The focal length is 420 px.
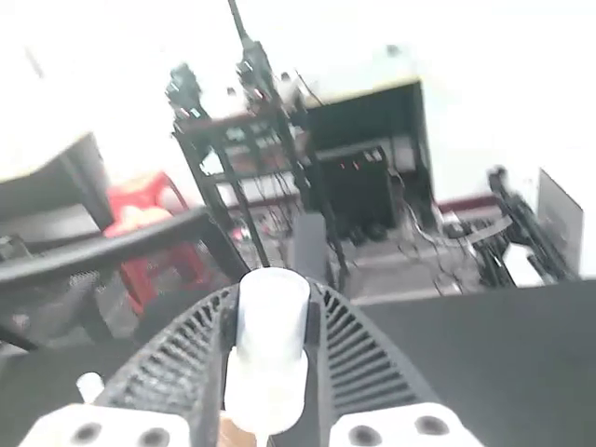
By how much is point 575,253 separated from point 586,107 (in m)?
0.59

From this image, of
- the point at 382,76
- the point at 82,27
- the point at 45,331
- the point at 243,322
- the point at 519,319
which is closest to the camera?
the point at 243,322

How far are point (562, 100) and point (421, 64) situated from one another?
1.513ft

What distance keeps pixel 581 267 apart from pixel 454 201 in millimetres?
716

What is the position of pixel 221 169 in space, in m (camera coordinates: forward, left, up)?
(1.239, 0.210, 0.146)

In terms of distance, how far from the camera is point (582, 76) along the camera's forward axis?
4.290 feet

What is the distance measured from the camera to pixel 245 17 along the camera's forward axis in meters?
1.53

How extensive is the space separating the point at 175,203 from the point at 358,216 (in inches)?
34.52

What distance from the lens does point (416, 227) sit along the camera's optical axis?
155.0cm

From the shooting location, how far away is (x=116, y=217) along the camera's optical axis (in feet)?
5.99

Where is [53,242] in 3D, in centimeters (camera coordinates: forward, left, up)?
(212.9, 120.0, -11.9)

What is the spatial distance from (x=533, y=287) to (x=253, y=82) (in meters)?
0.83

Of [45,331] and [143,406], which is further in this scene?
[45,331]

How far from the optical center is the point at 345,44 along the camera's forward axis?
1519 millimetres

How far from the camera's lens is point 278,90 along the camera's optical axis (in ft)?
4.01

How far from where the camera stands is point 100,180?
1.99m

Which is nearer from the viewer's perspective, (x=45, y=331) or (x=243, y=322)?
(x=243, y=322)

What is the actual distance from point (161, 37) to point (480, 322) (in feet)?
5.41

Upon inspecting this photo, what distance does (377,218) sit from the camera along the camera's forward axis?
156.7 centimetres

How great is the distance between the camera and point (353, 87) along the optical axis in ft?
4.92

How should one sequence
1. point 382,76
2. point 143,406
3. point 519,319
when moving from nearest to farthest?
point 143,406 < point 519,319 < point 382,76

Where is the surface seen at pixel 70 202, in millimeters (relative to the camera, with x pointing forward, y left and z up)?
(1921, 1007, 74)

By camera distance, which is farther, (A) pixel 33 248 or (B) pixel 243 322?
(A) pixel 33 248
